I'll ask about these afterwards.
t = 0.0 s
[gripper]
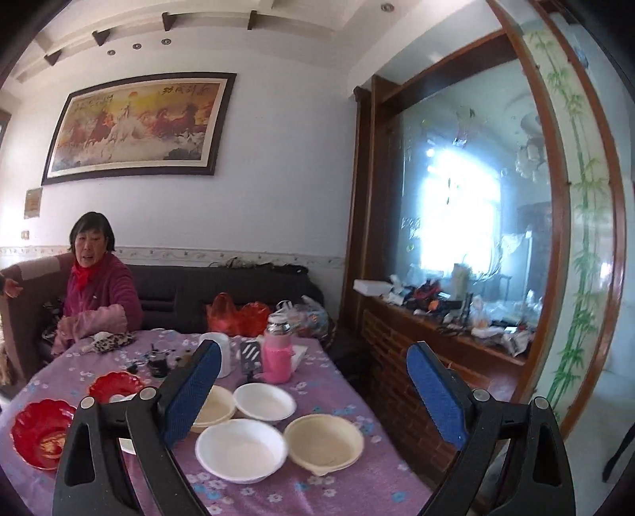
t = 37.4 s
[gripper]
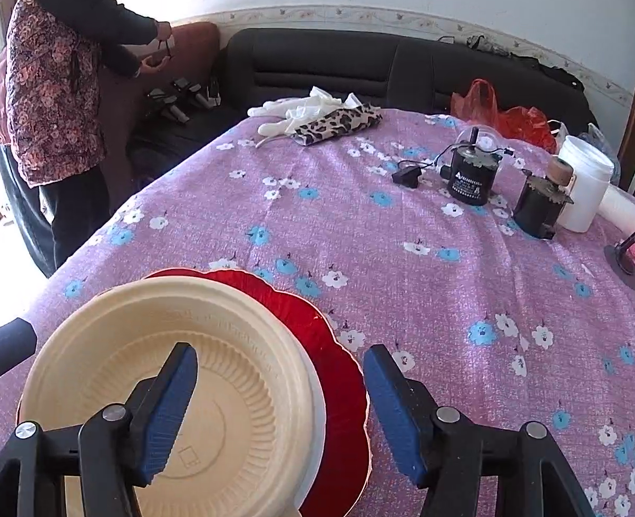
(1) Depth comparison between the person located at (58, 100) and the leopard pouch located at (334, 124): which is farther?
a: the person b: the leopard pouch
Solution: a
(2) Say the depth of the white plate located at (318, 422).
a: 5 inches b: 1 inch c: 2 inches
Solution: a
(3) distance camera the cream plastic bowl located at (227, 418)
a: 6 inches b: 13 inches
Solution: a
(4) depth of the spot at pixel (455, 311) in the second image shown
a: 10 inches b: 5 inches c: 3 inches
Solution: a
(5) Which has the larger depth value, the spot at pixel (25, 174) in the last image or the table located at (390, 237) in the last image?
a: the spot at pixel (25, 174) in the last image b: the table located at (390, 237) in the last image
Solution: a
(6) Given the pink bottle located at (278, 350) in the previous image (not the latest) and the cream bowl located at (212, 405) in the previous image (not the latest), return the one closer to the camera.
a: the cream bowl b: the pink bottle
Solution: a
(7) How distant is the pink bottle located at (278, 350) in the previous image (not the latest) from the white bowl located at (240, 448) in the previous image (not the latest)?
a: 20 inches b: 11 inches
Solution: b
